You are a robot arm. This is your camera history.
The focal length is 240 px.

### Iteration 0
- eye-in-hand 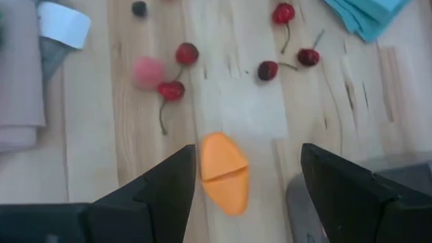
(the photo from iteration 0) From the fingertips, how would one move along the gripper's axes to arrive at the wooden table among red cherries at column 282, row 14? Right by 5.0 cm, up by 6.4 cm and forward by 18.3 cm.

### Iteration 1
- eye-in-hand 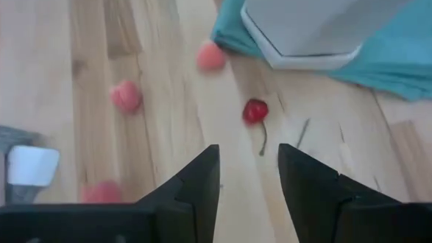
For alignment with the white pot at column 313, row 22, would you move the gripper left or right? Right.
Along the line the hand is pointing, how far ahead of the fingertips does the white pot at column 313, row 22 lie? Approx. 8.7 cm.
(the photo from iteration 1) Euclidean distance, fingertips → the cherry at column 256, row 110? Approx. 11.4 cm.
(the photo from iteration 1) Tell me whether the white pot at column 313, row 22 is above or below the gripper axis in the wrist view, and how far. Up by 5.6 cm.
